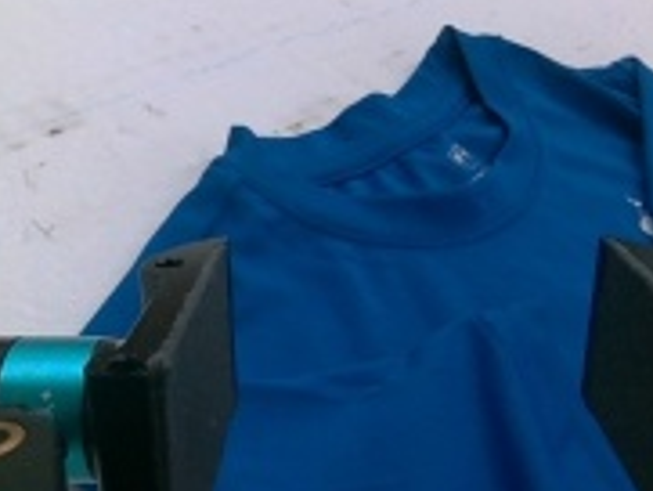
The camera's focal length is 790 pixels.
Q1. Distance of the shirt seen at (445, 276) relative to the spot at (398, 352)?
A1. 3.5 cm.

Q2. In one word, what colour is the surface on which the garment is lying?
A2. White

Q3. How far is the shirt seen at (445, 276) from me, looking through this camera?
A3. 22.1 cm.

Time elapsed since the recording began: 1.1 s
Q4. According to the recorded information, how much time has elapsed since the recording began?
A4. The elapsed time is 1.1 seconds.

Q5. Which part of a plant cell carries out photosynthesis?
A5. The chloroplast

Q6. Can you see whether the spot at (561, 297) or the spot at (643, 344) is farther from the camera?
A6. The spot at (561, 297).

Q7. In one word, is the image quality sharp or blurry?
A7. Blurry

Q8. Is the spot at (398, 352) nearer the camera than the spot at (510, 247) is?
A8. Yes.

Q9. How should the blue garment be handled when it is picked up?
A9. It should be gripped gently by a fold of fabric so that it is not stretched or snagged.

